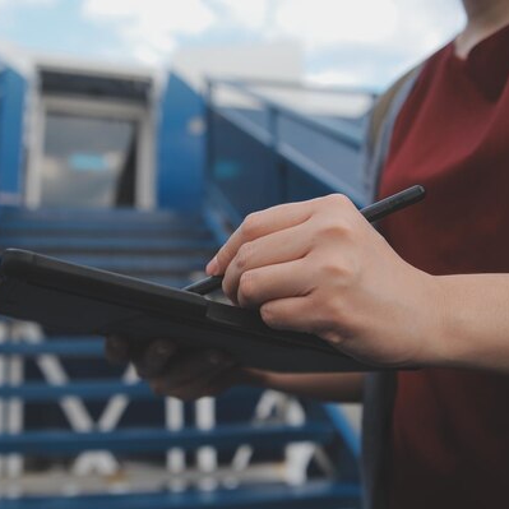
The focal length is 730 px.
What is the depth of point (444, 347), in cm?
41.0
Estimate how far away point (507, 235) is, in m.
0.499
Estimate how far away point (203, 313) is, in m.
0.435
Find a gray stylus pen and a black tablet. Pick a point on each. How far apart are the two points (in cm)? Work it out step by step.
Gray stylus pen: pixel (366, 213), depth ≈ 44.7 cm
Black tablet: pixel (147, 314), depth ≈ 45.5 cm
Difference across the image ≈ 14.9 cm
Depth difference = 45.5 - 44.7 = 0.8 cm
Total distance = √(difference across the image² + depth difference²) = √(14.9² + 0.8²) = 14.9 cm
